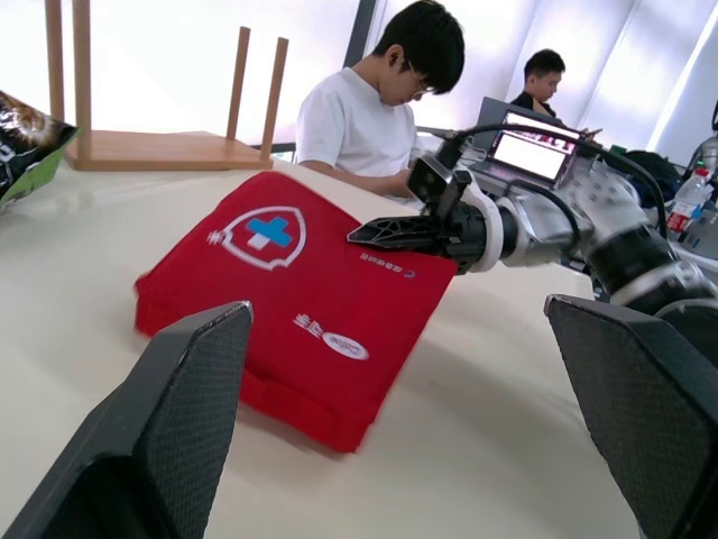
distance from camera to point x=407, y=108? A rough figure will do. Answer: 110cm.
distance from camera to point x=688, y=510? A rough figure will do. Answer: 6cm.
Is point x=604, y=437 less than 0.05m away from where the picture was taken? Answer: No.
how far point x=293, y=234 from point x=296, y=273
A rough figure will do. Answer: 4cm.
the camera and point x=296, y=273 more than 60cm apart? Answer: No.
